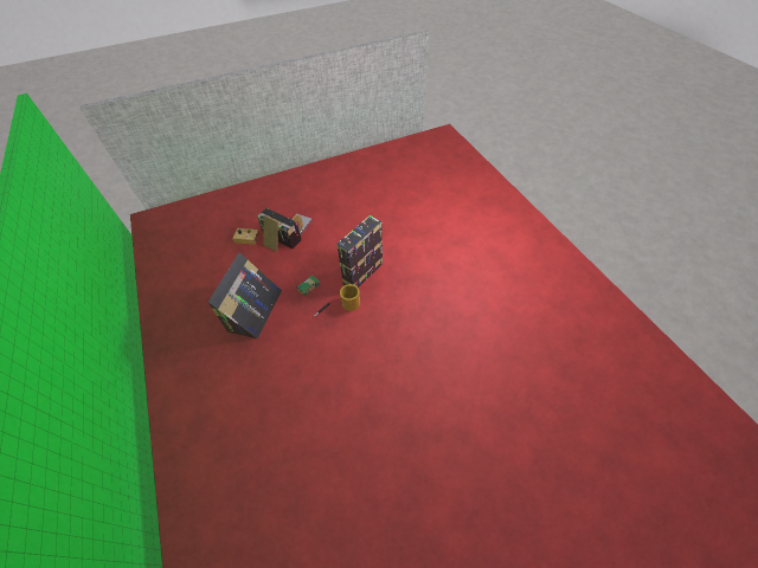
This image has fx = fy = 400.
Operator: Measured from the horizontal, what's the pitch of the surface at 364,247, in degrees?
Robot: 90°
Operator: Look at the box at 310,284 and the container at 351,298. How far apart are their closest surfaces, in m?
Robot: 0.085 m
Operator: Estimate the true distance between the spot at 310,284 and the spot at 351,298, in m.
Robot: 0.137 m
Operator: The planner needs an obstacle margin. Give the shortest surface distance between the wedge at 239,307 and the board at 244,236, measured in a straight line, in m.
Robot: 0.150 m
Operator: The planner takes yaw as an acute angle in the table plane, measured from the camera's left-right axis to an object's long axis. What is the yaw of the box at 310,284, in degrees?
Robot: 46°
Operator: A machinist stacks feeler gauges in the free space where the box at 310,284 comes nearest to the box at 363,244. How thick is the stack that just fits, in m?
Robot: 0.064 m
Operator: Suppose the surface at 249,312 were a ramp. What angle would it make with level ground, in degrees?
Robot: 58°
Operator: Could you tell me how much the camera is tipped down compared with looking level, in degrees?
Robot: 53°
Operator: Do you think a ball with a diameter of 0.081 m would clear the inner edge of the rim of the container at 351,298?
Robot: no
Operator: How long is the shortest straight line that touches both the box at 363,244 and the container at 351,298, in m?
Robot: 0.013 m
